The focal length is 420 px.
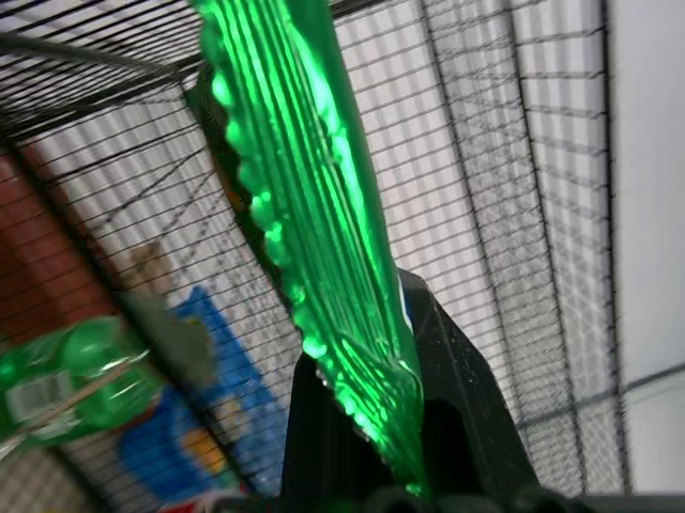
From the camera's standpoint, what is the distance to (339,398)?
6.3cm

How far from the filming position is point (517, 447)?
62mm

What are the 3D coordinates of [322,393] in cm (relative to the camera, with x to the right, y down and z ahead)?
(-0.3, 2.1, 6.6)

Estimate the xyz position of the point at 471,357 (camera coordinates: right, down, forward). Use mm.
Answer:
(21, 17, 70)

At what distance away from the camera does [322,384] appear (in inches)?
2.63

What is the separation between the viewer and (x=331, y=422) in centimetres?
6.3

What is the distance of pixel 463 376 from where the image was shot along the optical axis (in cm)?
6.5

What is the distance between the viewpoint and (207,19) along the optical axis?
6.1 centimetres

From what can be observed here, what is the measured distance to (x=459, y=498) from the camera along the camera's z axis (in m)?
0.053

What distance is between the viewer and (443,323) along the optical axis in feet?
0.244

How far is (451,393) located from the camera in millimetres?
62
